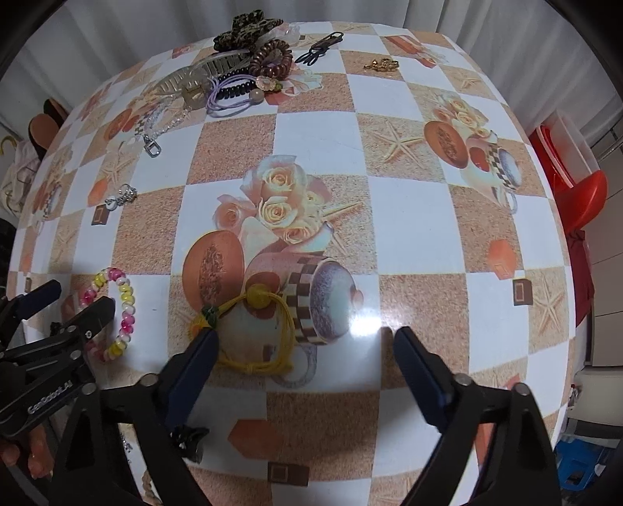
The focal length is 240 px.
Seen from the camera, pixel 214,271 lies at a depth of 13.5 cm.
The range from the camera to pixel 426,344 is 12.1 cm.
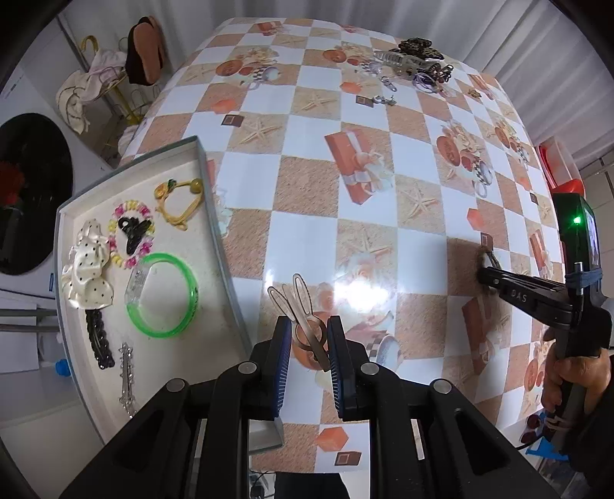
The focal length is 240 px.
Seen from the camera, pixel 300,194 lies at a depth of 22.5 cm.
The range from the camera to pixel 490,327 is 21.8 cm.
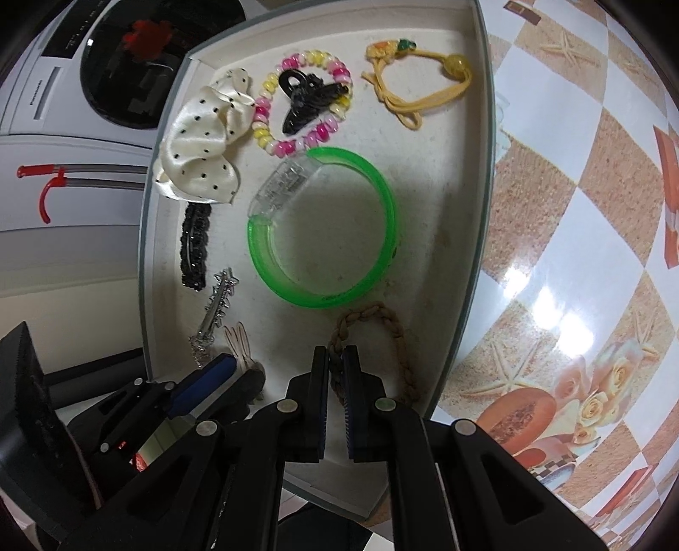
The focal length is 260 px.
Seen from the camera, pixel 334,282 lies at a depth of 12.6 cm.
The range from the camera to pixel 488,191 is 6.8 cm.
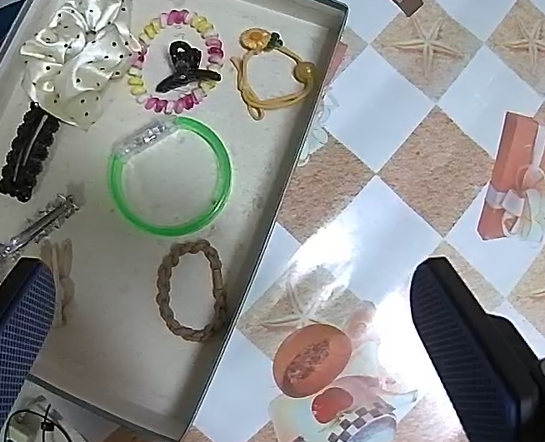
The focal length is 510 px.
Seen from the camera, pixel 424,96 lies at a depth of 33.4 cm.
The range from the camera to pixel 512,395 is 7.4 cm.
